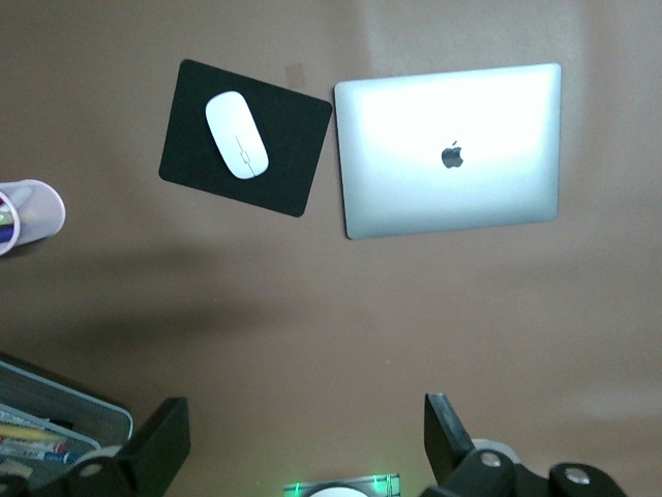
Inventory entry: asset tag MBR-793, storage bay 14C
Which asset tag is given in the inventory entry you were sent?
The asset tag is MBR-793.
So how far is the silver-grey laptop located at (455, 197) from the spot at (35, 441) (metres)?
about 0.695 m
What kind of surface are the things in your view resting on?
They are resting on a plain, smooth brown surface.
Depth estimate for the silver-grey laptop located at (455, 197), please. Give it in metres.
about 0.562 m
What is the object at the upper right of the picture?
It is a closed silver laptop with an Apple logo on its lid.
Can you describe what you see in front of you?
I see a closed silver laptop beside a white mouse on a black mouse pad, with a cup of pens at the left edge, a mesh holder with pens at the lower left, and dark gripper parts along the bottom.
